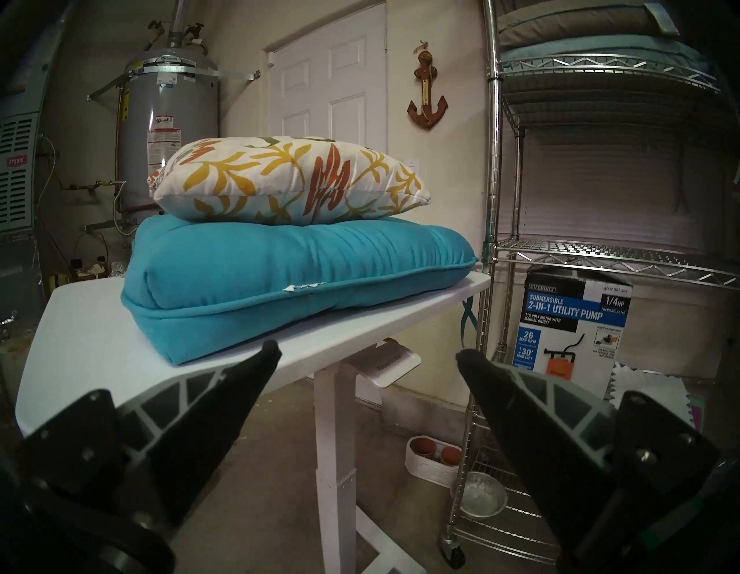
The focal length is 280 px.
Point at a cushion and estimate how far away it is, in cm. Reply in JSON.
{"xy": [206, 288], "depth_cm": 16.6}
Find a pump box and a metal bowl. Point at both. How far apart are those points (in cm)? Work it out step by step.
Pump box: pixel (574, 310), depth ≈ 51.5 cm
Metal bowl: pixel (484, 497), depth ≈ 80.7 cm
Offset in the image plane ≈ 63.5 cm
Depth offset = 80.7 - 51.5 = 29.2 cm
Distance = √(offset in the image plane² + depth offset²) = √(63.5² + 29.2²) = 69.9 cm
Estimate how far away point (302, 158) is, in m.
0.257
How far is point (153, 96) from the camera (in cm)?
131.0
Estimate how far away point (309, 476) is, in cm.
108.9
